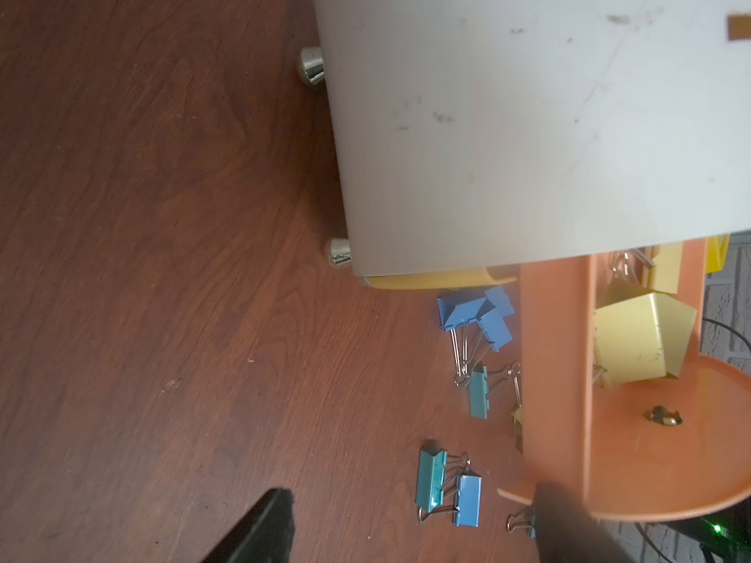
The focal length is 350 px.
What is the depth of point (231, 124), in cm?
22.7
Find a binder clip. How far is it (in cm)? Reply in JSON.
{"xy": [440, 467], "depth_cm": 35.3}
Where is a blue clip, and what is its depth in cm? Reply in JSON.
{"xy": [471, 482], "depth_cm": 38.6}
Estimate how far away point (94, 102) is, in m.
0.184
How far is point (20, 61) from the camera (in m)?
0.167
